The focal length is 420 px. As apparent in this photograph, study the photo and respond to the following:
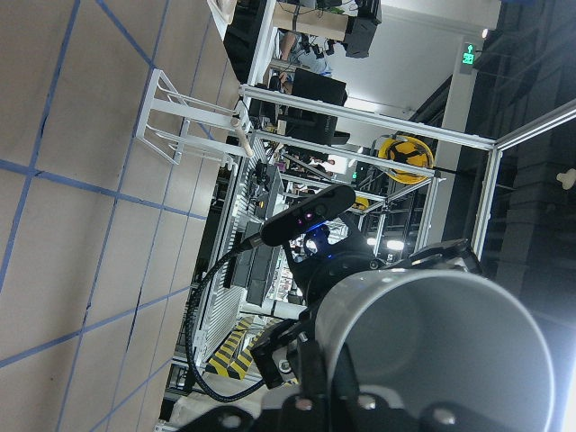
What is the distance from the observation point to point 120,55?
62.2 cm

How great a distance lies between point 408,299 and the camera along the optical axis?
20.9cm

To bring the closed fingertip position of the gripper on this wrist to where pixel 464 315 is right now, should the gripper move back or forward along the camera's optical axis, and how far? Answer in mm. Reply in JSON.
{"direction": "forward", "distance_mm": 25}

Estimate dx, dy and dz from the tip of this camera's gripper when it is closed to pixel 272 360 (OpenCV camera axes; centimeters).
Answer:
(-2.4, 3.1, 9.7)

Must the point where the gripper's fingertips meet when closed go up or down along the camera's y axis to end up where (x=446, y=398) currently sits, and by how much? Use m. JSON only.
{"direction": "down", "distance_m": 0.027}

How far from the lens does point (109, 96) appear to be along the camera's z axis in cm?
62.1

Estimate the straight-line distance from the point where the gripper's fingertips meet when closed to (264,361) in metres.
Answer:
0.108

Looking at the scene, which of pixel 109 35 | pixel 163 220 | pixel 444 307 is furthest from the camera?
pixel 163 220

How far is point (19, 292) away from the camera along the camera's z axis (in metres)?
0.519

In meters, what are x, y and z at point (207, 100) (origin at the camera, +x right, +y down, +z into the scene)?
(-0.222, -0.314, 1.116)

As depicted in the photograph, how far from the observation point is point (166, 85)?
0.816 m

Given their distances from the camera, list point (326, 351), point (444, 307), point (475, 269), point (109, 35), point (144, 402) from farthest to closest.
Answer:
point (144, 402) > point (109, 35) > point (475, 269) > point (444, 307) > point (326, 351)

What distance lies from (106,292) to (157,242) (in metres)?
0.229

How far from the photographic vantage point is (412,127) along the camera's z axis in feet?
4.870

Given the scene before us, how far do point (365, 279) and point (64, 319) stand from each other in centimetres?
61.3

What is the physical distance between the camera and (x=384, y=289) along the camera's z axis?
0.488 feet

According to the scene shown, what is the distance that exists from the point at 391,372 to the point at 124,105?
2.027ft

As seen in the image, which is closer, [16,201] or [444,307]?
[444,307]

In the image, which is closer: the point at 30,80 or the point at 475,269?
the point at 475,269

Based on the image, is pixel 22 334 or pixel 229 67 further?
pixel 229 67

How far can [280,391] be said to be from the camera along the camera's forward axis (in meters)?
0.132

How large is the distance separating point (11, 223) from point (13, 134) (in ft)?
0.338

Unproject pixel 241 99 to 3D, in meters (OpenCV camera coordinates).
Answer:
(-0.178, -0.430, 1.517)

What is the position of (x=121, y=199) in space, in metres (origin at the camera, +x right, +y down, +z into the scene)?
(-0.301, -0.033, 0.744)

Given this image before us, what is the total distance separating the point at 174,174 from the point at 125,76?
359 millimetres

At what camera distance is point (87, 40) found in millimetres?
537

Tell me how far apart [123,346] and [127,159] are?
439 millimetres
